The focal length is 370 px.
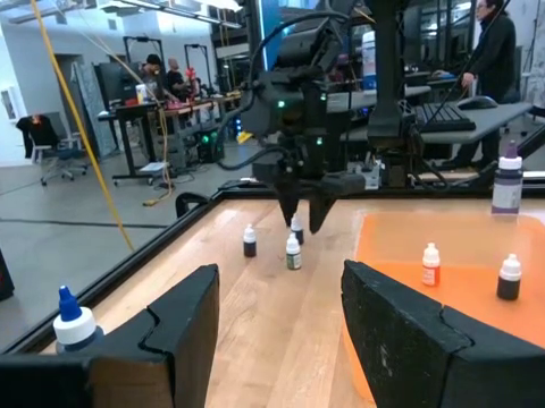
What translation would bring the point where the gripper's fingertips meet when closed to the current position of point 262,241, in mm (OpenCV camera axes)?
(-18, 41, 483)

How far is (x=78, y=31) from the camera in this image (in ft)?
15.127

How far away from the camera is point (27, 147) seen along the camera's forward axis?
460.8cm

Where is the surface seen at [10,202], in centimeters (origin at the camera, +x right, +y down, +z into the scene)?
(-294.2, -2.0, 387.9)

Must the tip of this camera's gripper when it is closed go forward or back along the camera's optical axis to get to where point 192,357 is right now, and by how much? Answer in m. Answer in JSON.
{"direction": "back", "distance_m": 0.038}

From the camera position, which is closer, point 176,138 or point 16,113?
point 176,138

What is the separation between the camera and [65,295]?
0.256 m

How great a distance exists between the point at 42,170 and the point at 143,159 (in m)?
1.681

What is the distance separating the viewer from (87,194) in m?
3.922

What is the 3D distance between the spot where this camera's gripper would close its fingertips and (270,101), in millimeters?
354

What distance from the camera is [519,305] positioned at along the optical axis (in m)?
0.388

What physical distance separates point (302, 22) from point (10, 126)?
5.852 metres

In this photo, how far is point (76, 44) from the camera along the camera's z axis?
4.666 m

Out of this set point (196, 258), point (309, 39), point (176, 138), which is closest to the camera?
point (309, 39)

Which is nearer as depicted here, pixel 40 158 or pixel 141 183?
pixel 141 183

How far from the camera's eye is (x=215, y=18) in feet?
16.004

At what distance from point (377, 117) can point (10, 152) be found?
19.391 feet

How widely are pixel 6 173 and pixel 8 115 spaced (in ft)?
2.761

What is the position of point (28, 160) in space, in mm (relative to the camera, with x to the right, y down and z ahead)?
(-3547, -637, 5057)

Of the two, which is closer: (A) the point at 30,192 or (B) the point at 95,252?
(B) the point at 95,252

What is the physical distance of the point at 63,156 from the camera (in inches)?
187.91

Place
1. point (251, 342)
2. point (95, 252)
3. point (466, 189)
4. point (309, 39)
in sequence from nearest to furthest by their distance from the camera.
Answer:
1. point (251, 342)
2. point (309, 39)
3. point (466, 189)
4. point (95, 252)

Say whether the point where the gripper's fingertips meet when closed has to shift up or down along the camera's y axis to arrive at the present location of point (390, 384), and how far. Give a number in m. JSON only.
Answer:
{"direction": "down", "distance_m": 0.018}

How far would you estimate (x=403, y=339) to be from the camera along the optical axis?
73 mm

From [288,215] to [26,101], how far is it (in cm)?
570.2

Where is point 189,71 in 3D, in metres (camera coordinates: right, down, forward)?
(-0.981, -1.544, 4.234)

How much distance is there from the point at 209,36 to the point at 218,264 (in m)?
5.062
